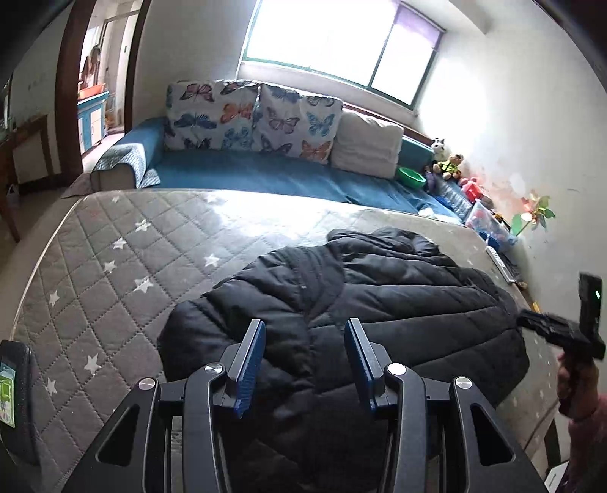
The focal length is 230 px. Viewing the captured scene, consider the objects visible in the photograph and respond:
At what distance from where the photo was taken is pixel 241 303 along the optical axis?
0.523 feet

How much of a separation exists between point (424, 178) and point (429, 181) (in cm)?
5.6

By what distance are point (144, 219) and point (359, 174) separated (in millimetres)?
1664

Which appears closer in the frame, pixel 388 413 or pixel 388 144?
pixel 388 413

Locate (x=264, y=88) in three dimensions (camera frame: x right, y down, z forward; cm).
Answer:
(-26.9, -111.8, 118.4)

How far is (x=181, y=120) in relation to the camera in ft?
3.658

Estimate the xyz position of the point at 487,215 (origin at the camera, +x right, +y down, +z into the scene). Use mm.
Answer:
(1406, -371, 1397)

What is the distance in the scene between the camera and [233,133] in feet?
4.247

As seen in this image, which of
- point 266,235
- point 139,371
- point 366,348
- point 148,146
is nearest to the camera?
point 366,348

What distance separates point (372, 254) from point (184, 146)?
148.8 cm

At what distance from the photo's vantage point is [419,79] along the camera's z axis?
2.060 metres

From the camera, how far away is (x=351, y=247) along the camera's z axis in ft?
0.885

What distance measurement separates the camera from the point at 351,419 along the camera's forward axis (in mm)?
128

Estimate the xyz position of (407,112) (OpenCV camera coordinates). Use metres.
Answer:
(1.264, -1.884, 2.296)

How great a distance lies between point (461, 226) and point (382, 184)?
1.104 meters

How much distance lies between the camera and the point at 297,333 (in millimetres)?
159

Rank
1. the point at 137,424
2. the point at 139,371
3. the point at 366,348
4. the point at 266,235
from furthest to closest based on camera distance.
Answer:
1. the point at 266,235
2. the point at 139,371
3. the point at 366,348
4. the point at 137,424

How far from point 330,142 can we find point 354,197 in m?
0.498

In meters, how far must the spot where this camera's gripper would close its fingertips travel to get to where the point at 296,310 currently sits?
0.045

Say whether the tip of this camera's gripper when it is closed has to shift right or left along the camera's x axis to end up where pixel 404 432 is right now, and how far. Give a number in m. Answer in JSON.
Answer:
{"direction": "right", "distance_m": 0.025}

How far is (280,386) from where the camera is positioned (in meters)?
0.132

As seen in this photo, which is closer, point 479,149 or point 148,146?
point 148,146

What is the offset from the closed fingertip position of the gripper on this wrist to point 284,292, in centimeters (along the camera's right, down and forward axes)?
(-1.7, -1.2, 5.0)

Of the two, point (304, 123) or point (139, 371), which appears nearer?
point (139, 371)

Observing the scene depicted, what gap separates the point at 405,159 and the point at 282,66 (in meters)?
1.490

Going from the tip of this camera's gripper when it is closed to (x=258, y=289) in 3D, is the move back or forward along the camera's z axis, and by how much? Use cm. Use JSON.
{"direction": "forward", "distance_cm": 4.8}

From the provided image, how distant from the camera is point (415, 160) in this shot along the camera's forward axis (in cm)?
191.0
